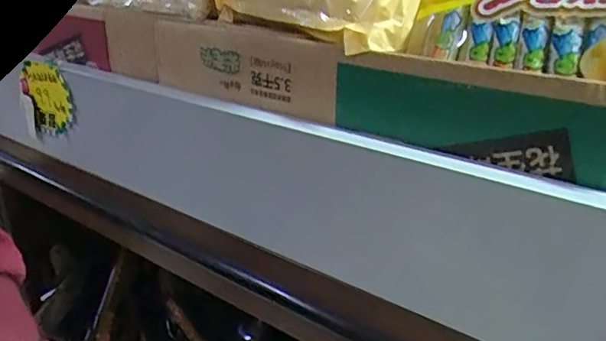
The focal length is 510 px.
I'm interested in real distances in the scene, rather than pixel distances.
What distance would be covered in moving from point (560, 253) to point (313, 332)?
26.8 cm

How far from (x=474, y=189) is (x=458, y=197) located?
0.74 inches

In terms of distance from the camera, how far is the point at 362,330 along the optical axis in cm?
50.5

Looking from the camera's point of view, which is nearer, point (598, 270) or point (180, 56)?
point (598, 270)

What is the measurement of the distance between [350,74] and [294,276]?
219 millimetres

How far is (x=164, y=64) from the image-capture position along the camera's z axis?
1.962ft

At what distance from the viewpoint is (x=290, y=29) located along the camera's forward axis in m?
0.495

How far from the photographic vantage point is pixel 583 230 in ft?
1.195

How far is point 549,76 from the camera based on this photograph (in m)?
0.364

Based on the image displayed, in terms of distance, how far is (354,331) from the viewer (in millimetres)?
511

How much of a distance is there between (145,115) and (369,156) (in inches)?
14.65

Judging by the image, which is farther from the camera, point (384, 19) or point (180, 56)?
point (180, 56)

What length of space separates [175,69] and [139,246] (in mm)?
259

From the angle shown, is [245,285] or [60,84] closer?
[245,285]

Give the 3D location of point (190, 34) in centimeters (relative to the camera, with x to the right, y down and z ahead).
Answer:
(-12.5, -15.1, 56.8)

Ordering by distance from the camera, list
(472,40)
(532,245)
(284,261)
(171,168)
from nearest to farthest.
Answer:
(532,245) → (472,40) → (284,261) → (171,168)

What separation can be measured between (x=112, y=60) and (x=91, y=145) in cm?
14.0

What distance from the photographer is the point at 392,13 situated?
1.447 ft

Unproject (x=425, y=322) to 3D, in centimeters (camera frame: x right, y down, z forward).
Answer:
(11.0, 13.5, 45.8)

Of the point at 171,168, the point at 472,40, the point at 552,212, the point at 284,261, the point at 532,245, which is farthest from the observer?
the point at 171,168

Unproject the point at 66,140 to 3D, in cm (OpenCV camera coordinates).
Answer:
(-34.8, -4.4, 75.6)

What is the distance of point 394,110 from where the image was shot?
1.488 feet

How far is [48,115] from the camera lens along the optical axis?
0.754 meters
